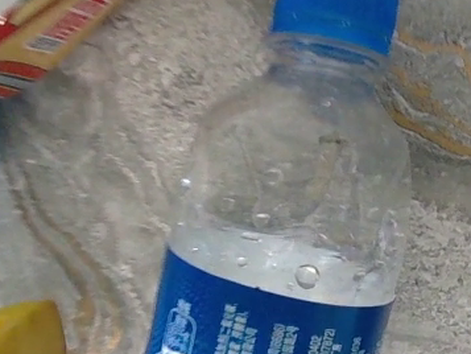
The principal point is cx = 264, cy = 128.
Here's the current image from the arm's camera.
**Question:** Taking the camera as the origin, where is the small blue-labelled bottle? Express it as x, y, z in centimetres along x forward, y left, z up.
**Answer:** (10.1, -0.3, -3.1)

